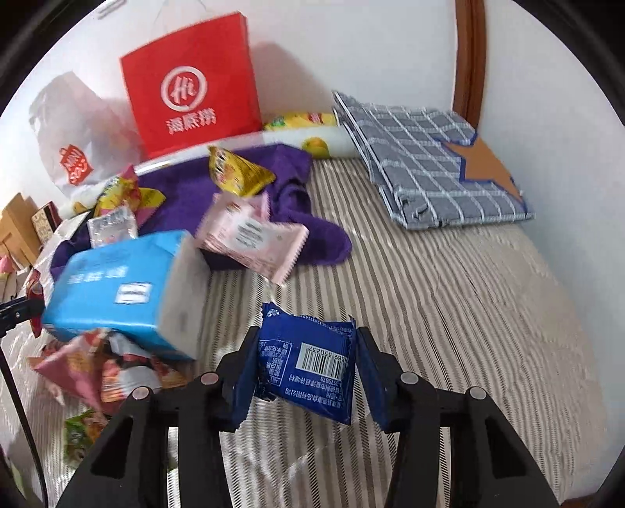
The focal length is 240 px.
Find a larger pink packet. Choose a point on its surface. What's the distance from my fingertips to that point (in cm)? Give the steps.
Where the fingertips would meet: pixel (310, 337), depth ~ 12.9 cm
Larger pink packet: pixel (254, 235), depth ~ 16.6 cm
Ahead = object depth - fingertip depth = 16.6 - 12.9 = 3.7 cm
Right of the fingertips ~ -4.0 cm
Down from the fingertips ~ -6.2 cm
Straight-line distance = sqrt(ahead**2 + right**2 + down**2) = sqrt(3.7**2 + (-4.0)**2 + (-6.2)**2) = 8.3 cm
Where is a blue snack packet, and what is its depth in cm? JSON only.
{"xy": [309, 367], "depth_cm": 9.6}
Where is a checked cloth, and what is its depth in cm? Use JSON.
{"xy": [426, 156], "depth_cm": 28.8}
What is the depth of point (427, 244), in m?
0.22
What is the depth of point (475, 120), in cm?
38.1
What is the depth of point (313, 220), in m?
0.20
